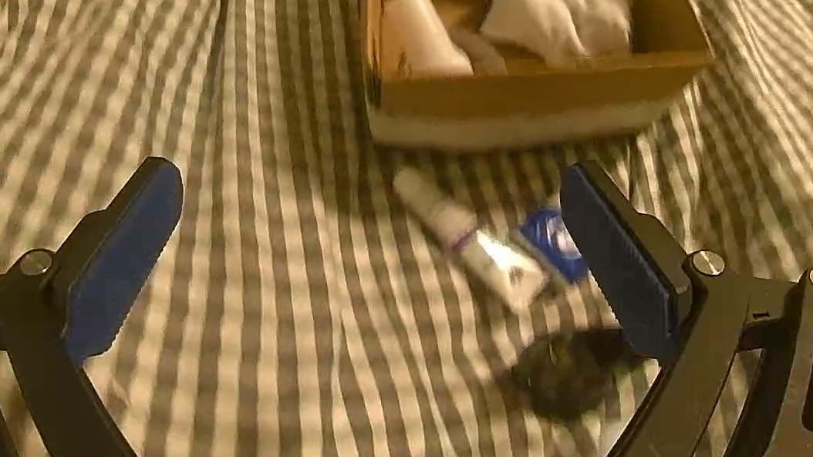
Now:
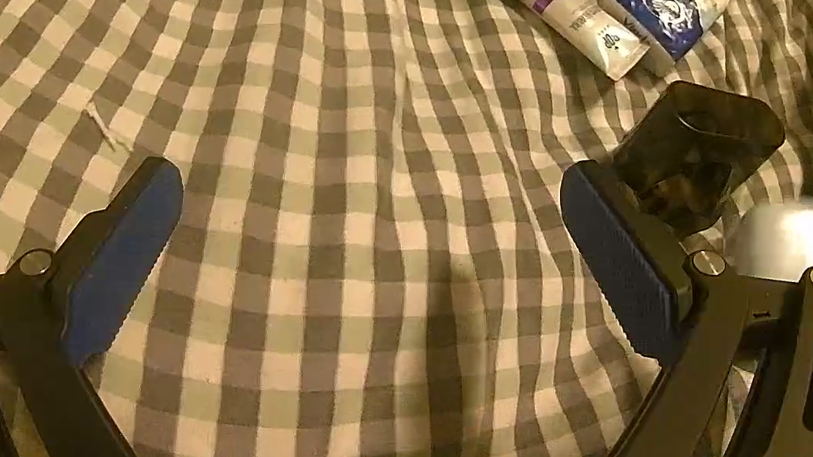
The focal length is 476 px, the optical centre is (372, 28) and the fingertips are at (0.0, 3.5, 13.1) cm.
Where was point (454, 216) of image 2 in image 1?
[378, 436]
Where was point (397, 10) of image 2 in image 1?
[335, 270]
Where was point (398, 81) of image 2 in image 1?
[335, 338]
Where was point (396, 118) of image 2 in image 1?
[334, 369]
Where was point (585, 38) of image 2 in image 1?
[493, 277]
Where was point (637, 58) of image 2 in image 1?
[537, 289]
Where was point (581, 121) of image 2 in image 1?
[487, 339]
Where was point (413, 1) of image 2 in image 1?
[348, 246]
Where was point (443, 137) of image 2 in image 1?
[371, 375]
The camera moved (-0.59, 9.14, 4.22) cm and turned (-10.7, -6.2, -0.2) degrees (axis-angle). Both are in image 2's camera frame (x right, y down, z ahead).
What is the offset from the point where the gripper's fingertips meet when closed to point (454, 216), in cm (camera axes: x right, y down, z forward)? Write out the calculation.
Same point in image 1: (378, 436)
Lens distortion: too large to triangulate
Estimated depth ≈ 14.5 cm
Right of the camera ≈ 2.7 cm
Down from the camera ≈ 6.1 cm
From the fingertips = (right, down, depth) - fingertips = (2.7, 6.1, 14.5) - (0.0, 3.5, 13.1) = (2.7, 2.6, 1.4) cm
Between the fingers? no
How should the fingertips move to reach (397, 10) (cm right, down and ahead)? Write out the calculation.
Same point in image 1: (335, 270)
Lens distortion: too large to triangulate
Estimated depth ≈ 20.6 cm
Right of the camera = (x - centre x) * depth / focal length = (397 - 372) * 20.6 / 476 = 1.1 cm
Down from the camera = (y - centre y) * depth / focal length = (10 - 28) * 20.6 / 476 = -0.8 cm
From the fingertips = (right, down, depth) - fingertips = (1.1, -0.8, 20.6) - (0.0, 3.5, 13.1) = (1.1, -4.3, 7.5) cm
Between the fingers? no
